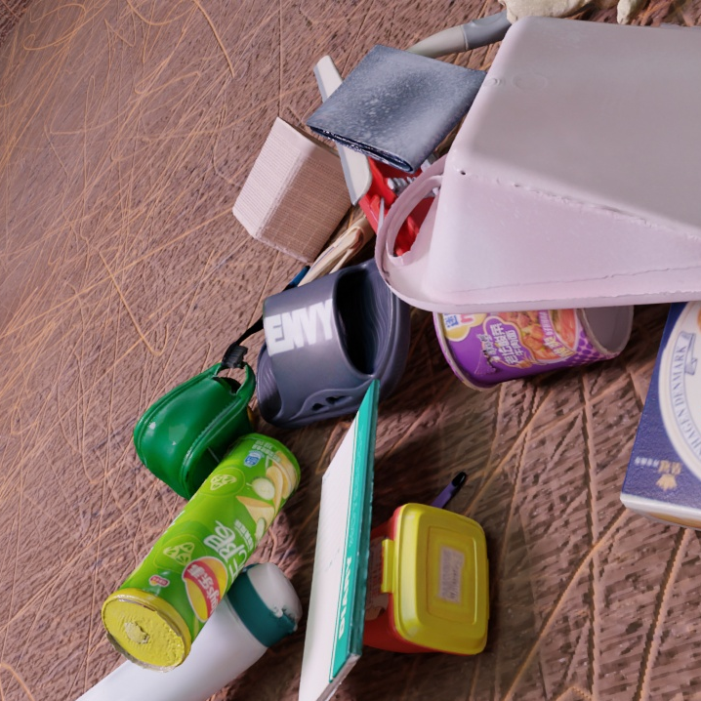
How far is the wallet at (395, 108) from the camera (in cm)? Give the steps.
Endpoints: (307, 124), (485, 72)
Real size ≈ 14.4 cm
Apparent size = √((485 − 307)² + (124 − 72)²) = 185 px
Focal length ≈ 900 px
Distance = focal length × real size ÷ apparent size = 900 × 14.4 ÷ 185 = 70.1 cm
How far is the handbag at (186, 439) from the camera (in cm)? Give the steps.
Endpoints: (250, 367), (152, 473)
Real size ≈ 13.4 cm
Apparent size = √((250 − 152)² + (473 − 367)²) = 144 px
Distance = focal length × real size ÷ apparent size = 900 × 13.4 ÷ 144 = 83.8 cm
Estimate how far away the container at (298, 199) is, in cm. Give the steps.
Endpoints: (320, 143), (269, 246)
Real size ≈ 11.7 cm
Apparent size = √((320 − 269)² + (246 − 143)²) = 115 px
Distance = focal length × real size ÷ apparent size = 900 × 11.7 ÷ 115 = 91.6 cm
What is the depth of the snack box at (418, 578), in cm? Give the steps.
Endpoints: (421, 503), (421, 653)
Real size ≈ 10.0 cm
Apparent size = 653 − 503 = 150 px
Distance = focal length × real size ÷ apparent size = 900 × 10.0 ÷ 150 = 60.0 cm
